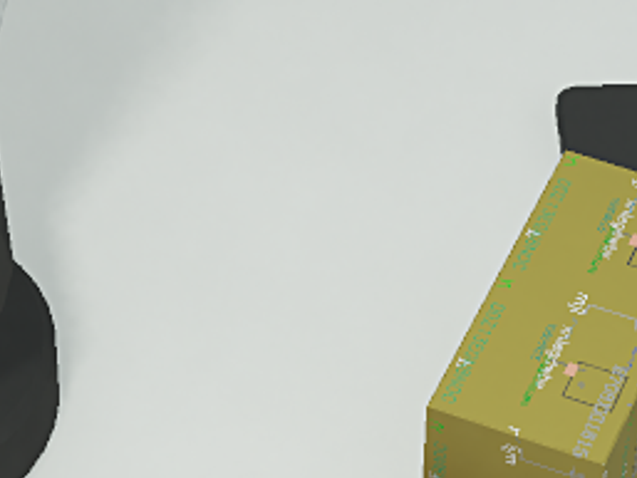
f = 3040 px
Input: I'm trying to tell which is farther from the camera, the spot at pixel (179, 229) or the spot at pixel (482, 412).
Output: spot at pixel (179, 229)
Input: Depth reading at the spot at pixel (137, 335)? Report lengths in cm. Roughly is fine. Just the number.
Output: 110
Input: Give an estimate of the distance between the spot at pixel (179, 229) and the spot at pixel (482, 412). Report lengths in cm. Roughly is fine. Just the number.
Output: 20
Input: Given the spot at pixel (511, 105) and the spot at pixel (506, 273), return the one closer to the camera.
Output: spot at pixel (506, 273)
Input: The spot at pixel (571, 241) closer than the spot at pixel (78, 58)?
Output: Yes.
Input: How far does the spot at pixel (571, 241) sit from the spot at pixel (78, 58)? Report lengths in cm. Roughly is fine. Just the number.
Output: 26
